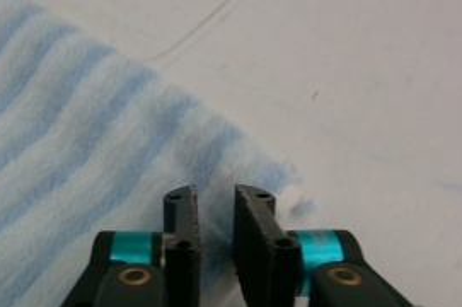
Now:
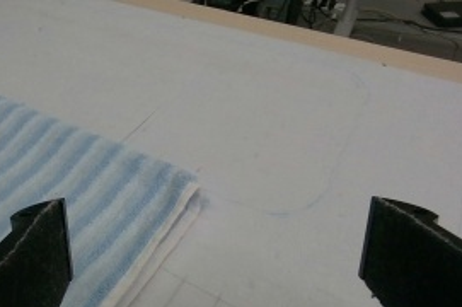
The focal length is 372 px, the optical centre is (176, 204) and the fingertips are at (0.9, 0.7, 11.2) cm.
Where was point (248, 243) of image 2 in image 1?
[407, 234]
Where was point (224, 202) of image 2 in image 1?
[361, 158]
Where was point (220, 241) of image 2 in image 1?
[360, 227]
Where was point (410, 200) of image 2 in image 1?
out of view
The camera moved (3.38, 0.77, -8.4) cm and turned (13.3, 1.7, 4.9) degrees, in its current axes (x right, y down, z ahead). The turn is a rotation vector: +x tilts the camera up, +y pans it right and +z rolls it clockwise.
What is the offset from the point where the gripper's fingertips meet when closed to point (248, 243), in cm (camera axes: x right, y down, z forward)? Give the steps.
In image 1: (407, 234)
Lens distortion: small
With the camera's turn undone = (407, 234) rotated by (-13.3, -1.7, -4.9) degrees = (406, 302)
Parallax in x = 406 - 248 = 158 px
Pixels from centre = 406 - 176 = 230 px
Depth = (focal length * move right - pixels from centre * move ahead) / parallax = (372 * 3.38 - 230 * (-8.4)) / 158 = (1257.36 - (-1932)) / 158 = 3189.36 / 158 = 20.2 cm
Right of the camera = (x - centre x) * depth / focal length = (248 - 176) * 20.2 / 372 = 3.9 cm
Down from the camera = (y - centre y) * depth / focal length = (243 - 204) * 20.2 / 372 = 2.1 cm
Offset = (right, down, depth) - fingertips = (3.9, 2.1, 20.2) - (0.9, 0.7, 11.2) = (3.0, 1.4, 9.0) cm
Between the fingers? no
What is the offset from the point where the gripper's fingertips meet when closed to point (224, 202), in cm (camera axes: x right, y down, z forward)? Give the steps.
In image 1: (361, 158)
Lens distortion: small
With the camera's turn undone = (361, 158) rotated by (-13.3, -1.7, -4.9) degrees = (345, 230)
Parallax in x = 345 - 224 = 121 px
Pixels from centre = 345 - 176 = 169 px
Depth = (focal length * move right - pixels from centre * move ahead) / parallax = (372 * 3.38 - 169 * (-8.4)) / 121 = (1257.36 - (-1419.6)) / 121 = 2676.96 / 121 = 22.1 cm
Right of the camera = (x - centre x) * depth / focal length = (224 - 176) * 22.1 / 372 = 2.9 cm
Down from the camera = (y - centre y) * depth / focal length = (202 - 204) * 22.1 / 372 = -0.1 cm
Offset = (right, down, depth) - fingertips = (2.9, -0.1, 22.1) - (0.9, 0.7, 11.2) = (2.0, -0.8, 10.9) cm
Between the fingers? no
